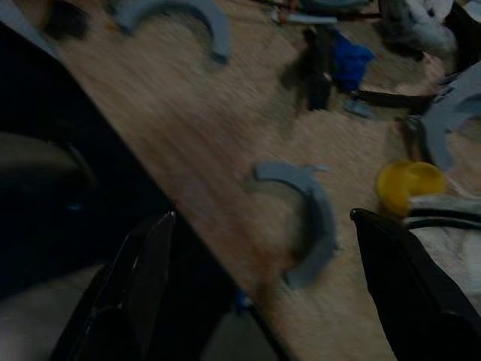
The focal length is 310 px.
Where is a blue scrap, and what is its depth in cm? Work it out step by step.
Position in the image: (353, 58)
Edge pixels: (336, 80), (354, 45)
Size in pixels = sqrt((354 - 336)^2 + (80 - 45)^2) = 39 px
Actual size ≈ 2.0 cm
Depth = focal length * actual size / size in pixels = 310 * 2.0 / 39 = 15.9 cm
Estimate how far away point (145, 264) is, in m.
0.079
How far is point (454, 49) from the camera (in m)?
0.157
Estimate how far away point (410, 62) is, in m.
0.172
